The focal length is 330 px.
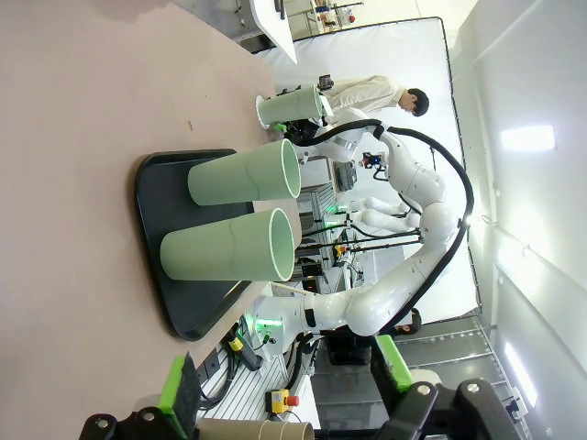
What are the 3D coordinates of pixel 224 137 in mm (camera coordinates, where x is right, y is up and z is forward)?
(-124, 175, 628)

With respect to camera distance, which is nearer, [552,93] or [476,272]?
[552,93]

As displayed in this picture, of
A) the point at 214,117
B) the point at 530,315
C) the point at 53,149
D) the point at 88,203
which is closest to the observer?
the point at 53,149

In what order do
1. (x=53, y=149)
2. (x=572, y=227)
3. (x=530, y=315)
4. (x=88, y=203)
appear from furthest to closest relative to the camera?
(x=530, y=315)
(x=572, y=227)
(x=88, y=203)
(x=53, y=149)

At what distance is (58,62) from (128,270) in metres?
0.24

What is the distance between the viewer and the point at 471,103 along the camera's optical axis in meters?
3.71

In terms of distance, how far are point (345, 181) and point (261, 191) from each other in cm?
193.0

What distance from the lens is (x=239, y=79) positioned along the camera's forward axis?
735 mm

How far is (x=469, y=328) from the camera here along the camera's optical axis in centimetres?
384.3

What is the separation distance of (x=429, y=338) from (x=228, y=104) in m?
4.12

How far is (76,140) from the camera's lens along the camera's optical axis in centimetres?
28.2

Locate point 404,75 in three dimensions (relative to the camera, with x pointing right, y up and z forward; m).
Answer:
(1.182, 1.530, 2.983)

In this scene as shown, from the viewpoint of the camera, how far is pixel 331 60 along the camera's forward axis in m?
3.00

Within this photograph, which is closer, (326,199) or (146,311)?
(146,311)

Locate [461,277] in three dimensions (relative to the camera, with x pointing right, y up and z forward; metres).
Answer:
(2.059, -0.593, 3.549)

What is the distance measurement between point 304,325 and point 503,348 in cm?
379.0

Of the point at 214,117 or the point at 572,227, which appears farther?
the point at 572,227

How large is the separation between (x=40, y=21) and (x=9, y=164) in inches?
6.05

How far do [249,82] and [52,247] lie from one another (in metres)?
0.68

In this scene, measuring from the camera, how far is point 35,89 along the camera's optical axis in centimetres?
22.6

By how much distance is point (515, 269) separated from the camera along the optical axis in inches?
125.98

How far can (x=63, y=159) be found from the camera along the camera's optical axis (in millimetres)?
265

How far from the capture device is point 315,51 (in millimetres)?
2984
